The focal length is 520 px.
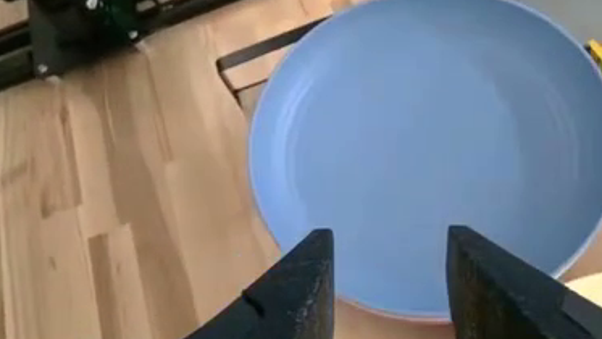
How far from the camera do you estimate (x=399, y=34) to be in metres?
0.32

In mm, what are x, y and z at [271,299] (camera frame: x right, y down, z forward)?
(-4, 18, 73)

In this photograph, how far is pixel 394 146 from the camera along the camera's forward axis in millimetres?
312

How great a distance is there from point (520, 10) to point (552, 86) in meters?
0.05

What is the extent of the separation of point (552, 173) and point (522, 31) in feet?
0.29

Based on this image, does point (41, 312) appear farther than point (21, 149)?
No

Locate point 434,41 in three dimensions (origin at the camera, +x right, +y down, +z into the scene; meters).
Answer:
(0.084, -0.080, 0.319)

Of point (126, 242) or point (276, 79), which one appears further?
point (126, 242)

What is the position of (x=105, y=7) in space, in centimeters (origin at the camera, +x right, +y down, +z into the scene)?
(-21.5, -18.1, 59.4)

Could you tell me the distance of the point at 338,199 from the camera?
0.30 meters

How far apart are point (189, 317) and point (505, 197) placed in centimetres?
30.9

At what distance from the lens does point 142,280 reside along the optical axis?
499mm

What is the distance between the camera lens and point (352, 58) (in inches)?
12.75

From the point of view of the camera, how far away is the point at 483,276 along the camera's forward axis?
80 mm

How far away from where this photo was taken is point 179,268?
0.50 m

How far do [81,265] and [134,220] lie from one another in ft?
0.21

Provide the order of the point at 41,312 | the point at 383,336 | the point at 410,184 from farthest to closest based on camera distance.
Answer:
1. the point at 41,312
2. the point at 383,336
3. the point at 410,184

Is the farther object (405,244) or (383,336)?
(383,336)

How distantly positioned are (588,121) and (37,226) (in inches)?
20.02

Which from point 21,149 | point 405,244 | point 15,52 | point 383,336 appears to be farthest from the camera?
point 15,52

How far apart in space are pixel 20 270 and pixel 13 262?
13 mm

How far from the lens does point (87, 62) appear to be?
624 millimetres

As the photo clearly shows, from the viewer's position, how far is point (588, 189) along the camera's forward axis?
0.828 ft
